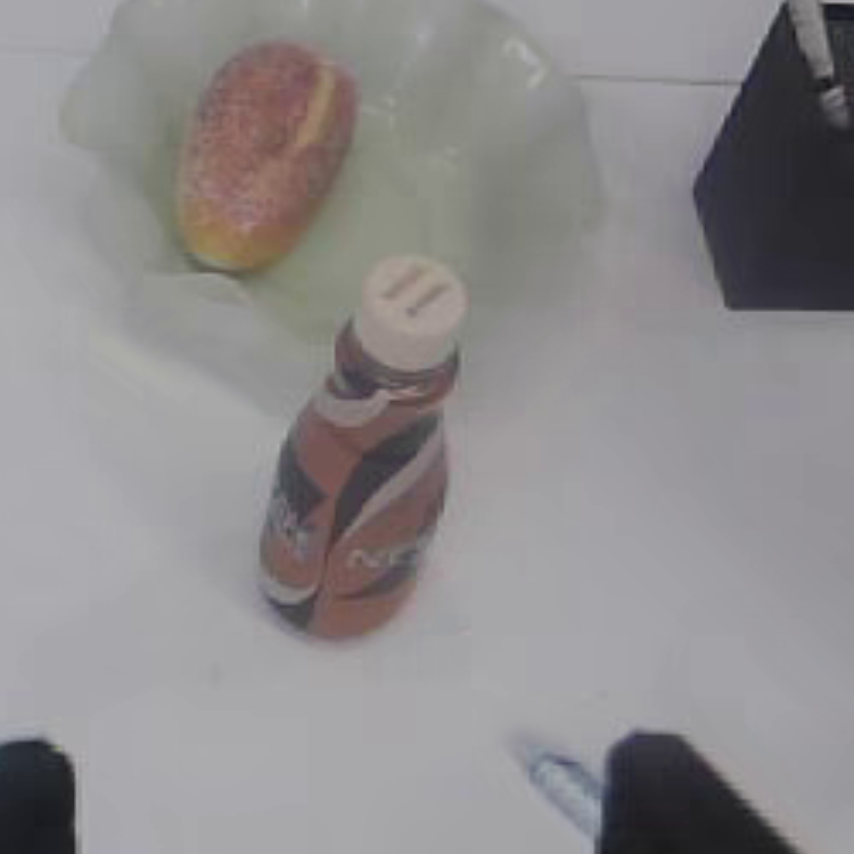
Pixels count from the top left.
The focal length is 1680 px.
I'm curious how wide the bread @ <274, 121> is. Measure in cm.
6.0 cm wide.
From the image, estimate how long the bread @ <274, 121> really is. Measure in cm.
I'd say 9.9 cm.
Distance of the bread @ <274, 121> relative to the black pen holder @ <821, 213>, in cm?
That's roughly 21.9 cm.
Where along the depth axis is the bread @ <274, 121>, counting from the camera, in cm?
Approximately 66.1 cm.
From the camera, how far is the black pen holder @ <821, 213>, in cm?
Depth: 66.8 cm.
